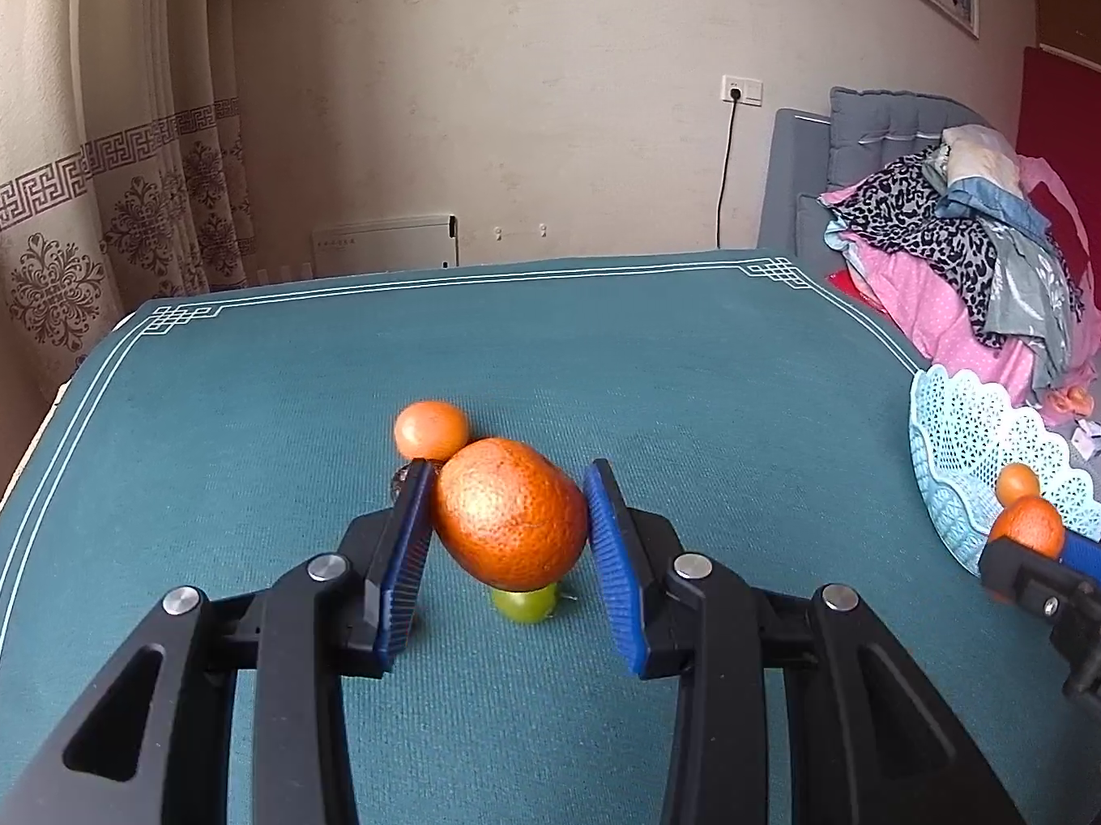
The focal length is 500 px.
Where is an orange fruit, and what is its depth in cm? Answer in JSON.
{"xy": [509, 514], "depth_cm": 9.8}
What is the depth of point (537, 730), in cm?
15.9
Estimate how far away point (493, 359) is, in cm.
36.9
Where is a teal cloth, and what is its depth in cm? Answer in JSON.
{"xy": [216, 445], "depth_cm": 27.4}
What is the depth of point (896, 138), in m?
1.268
